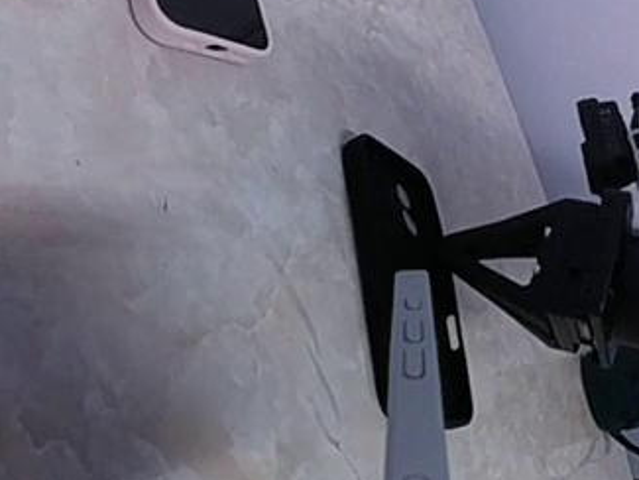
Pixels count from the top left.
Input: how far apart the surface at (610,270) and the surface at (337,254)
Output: ~12.5 centimetres
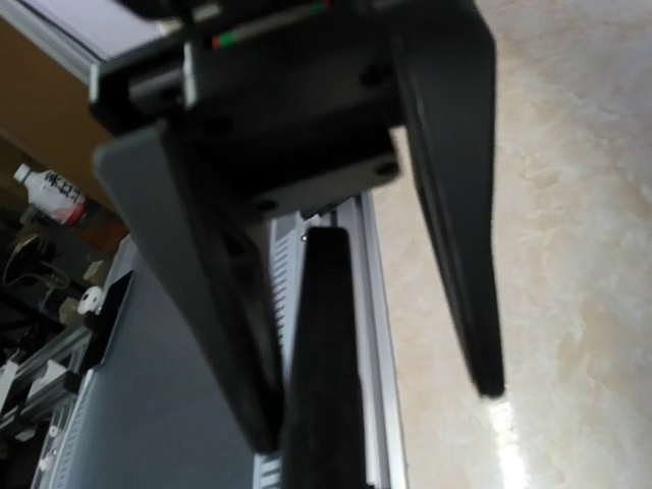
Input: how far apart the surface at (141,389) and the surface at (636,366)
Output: ~49.6 centimetres
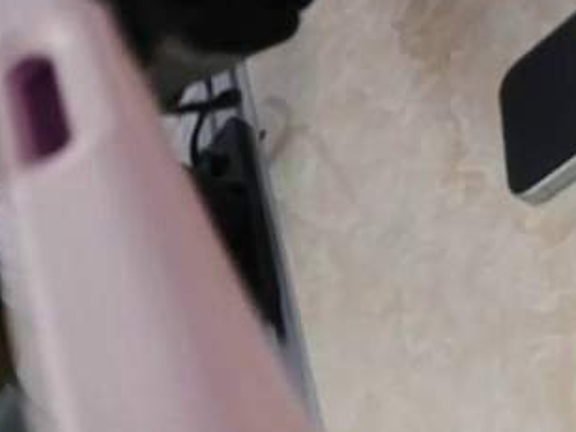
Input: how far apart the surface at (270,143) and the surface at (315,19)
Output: ~9.0 centimetres
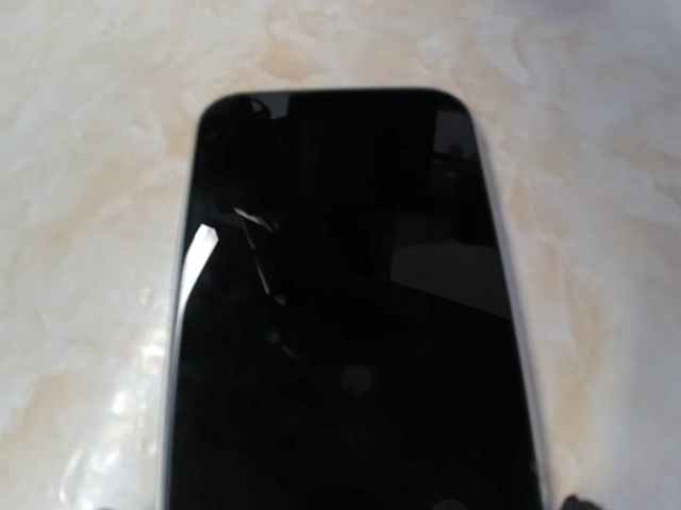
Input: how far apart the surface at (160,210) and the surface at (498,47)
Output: ~10.9 centimetres
